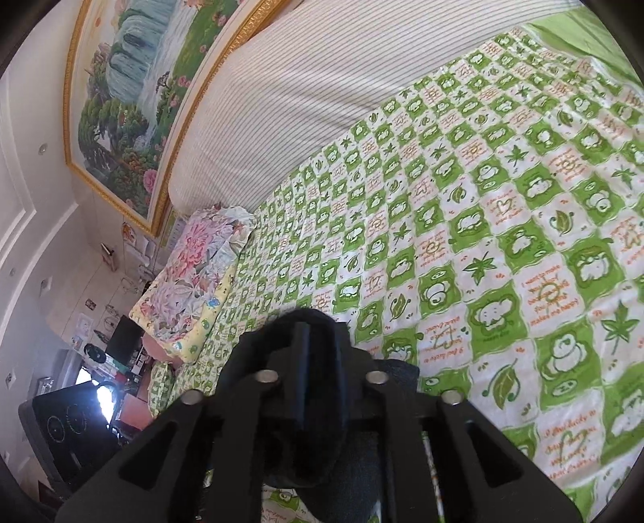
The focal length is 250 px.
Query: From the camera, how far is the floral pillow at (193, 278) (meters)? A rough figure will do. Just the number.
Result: 0.63
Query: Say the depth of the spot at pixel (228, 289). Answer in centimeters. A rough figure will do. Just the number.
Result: 68
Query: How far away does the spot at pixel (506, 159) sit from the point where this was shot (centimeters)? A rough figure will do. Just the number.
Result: 18
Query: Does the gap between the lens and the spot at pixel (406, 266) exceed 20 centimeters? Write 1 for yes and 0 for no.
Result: 1
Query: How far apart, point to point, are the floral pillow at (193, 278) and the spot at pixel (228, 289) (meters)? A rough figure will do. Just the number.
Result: 0.11
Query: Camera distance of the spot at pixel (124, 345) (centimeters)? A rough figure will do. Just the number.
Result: 205
